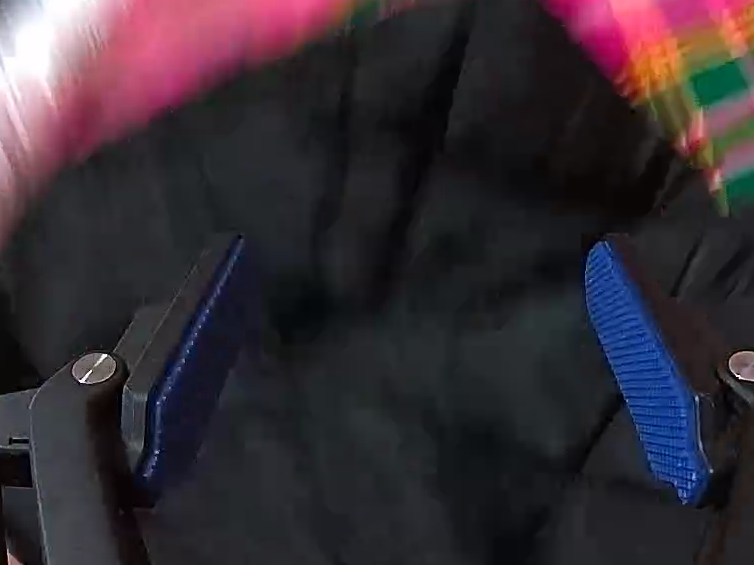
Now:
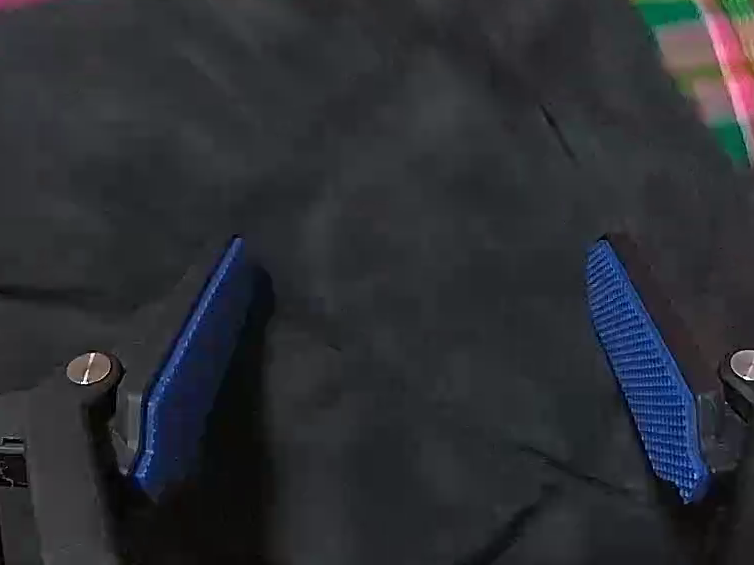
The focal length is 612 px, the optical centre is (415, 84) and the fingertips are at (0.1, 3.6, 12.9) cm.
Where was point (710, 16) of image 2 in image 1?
[749, 68]
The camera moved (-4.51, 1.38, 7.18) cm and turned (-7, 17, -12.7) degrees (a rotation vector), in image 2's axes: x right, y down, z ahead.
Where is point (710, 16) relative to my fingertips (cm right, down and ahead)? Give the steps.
In image 1: (749, 68)
Lens distortion: too large to triangulate
Depth ≈ 25.0 cm
Right of the camera ≈ 13.2 cm
Down from the camera ≈ -3.1 cm
From the fingertips = (right, down, depth) - fingertips = (13.2, -3.1, 25.0) - (0.1, 3.6, 12.9) = (13.1, -6.7, 12.1) cm
Between the fingers? no
